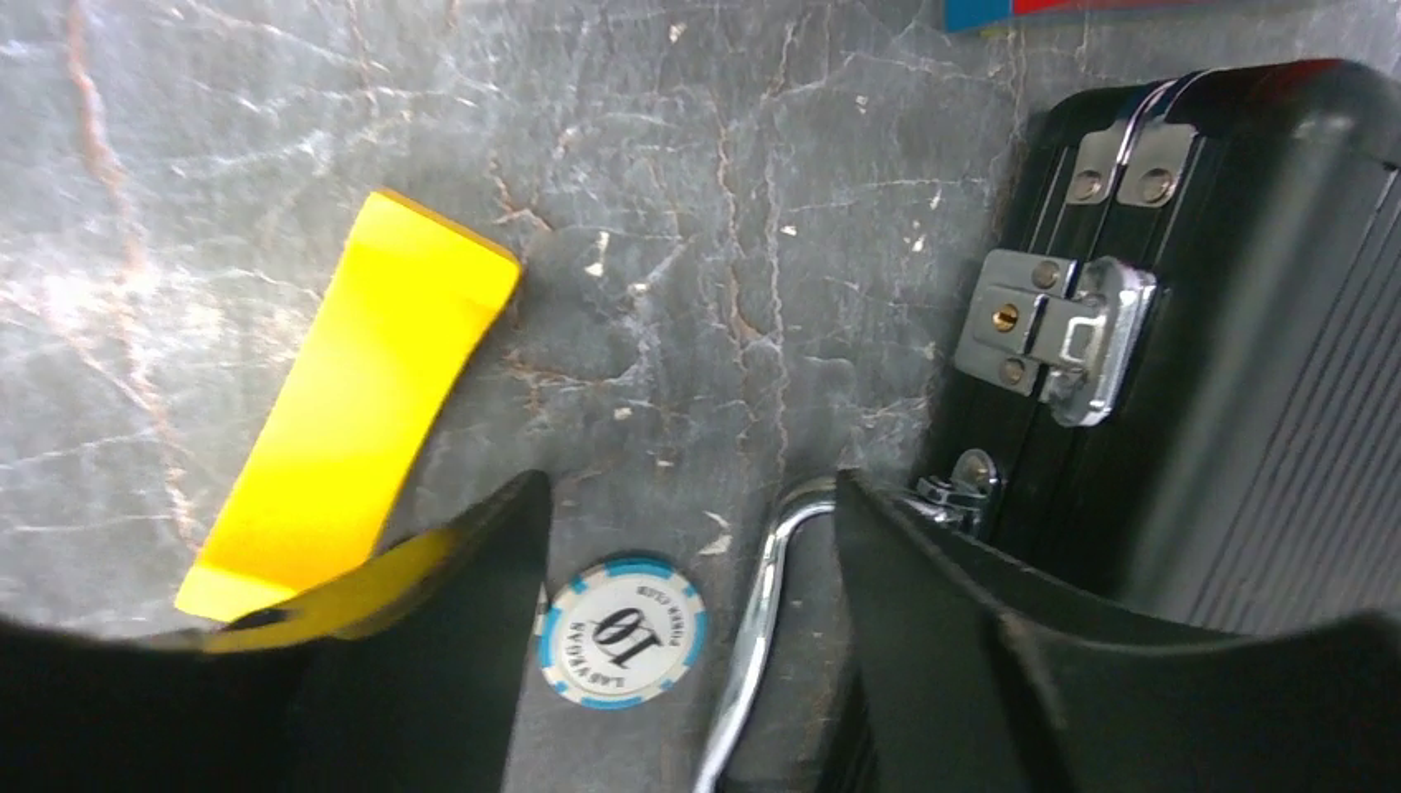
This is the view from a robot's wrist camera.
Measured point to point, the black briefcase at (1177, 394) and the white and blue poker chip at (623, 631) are 0.12 meters apart.
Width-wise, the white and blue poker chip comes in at 0.04 meters.
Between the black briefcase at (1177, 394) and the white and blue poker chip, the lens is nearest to the black briefcase.
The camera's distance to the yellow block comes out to 0.11 meters.
